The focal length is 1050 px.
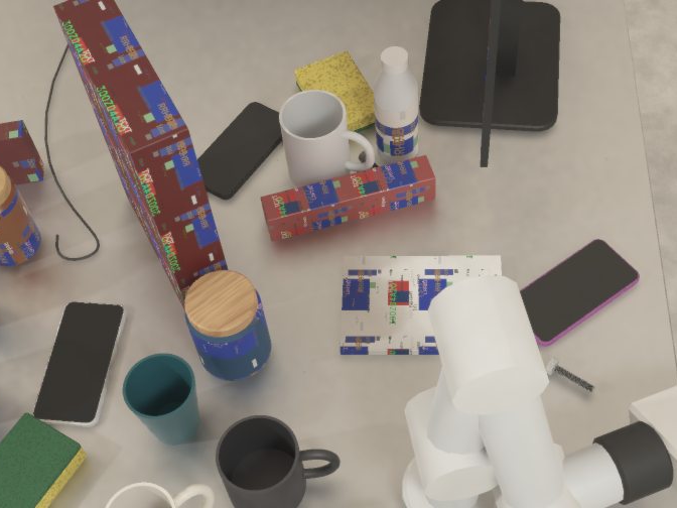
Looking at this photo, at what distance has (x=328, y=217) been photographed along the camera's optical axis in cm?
120.6

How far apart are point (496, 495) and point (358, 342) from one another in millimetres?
256

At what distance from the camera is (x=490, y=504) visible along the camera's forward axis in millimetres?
988

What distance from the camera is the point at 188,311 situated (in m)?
1.04

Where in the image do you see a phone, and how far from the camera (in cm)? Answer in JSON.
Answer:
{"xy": [240, 150], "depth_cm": 128.5}

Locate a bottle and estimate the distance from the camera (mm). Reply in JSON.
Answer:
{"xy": [396, 107], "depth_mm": 1183}

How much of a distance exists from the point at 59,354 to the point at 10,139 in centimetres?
26.6

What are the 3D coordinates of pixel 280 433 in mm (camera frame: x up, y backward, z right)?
(-176, -1026, -57)

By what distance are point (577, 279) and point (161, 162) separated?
48.5 cm

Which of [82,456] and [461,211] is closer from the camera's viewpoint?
[82,456]

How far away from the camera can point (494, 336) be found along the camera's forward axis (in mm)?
743

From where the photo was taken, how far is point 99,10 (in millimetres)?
1006

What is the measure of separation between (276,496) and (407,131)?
18.16 inches

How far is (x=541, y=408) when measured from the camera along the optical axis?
0.82 metres

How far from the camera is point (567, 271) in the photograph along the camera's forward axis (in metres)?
1.16

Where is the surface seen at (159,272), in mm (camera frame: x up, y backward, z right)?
(-21, -1202, -205)

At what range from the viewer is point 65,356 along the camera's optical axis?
1139 millimetres
